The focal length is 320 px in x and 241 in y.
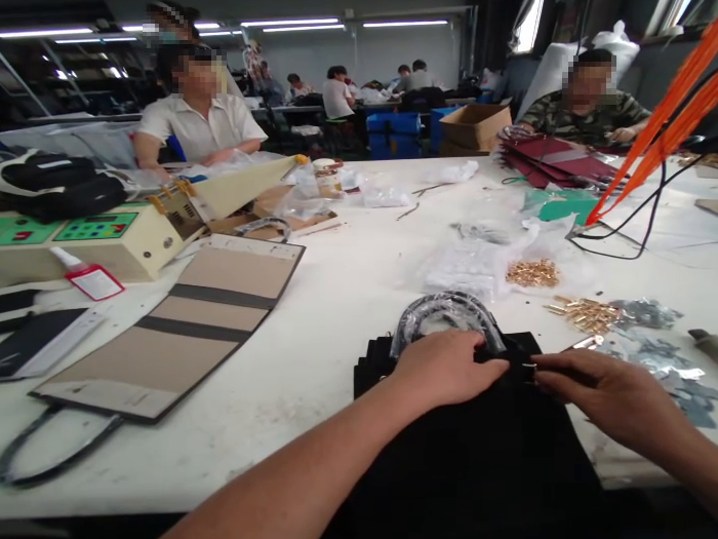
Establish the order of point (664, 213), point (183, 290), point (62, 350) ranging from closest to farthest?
point (62, 350), point (183, 290), point (664, 213)

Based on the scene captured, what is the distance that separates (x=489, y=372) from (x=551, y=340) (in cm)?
25.6

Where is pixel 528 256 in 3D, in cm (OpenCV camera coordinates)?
(38.3, -3.8, 68.6)

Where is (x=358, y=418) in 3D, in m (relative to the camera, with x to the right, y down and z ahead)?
(0.001, 0.152, 0.254)

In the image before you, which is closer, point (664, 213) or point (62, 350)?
point (62, 350)

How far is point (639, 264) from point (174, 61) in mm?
1897

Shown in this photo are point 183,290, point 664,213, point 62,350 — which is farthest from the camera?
point 664,213

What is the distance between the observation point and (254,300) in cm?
67.7

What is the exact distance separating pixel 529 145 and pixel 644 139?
2.831 feet

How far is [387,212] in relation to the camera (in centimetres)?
101.7

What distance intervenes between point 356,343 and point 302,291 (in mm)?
208

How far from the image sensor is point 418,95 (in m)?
4.126

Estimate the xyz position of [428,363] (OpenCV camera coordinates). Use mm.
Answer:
(65, 117, 300)

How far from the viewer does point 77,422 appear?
1.658 ft

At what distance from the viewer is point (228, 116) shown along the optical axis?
5.875 ft

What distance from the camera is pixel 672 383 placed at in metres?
0.394

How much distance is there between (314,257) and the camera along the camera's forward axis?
814 millimetres

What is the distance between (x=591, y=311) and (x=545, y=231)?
0.256 metres

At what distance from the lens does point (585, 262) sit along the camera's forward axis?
65.7cm

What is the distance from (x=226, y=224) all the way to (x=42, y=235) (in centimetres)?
36.3

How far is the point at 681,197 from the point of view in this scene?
948 millimetres

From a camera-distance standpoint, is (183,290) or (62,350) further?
(183,290)
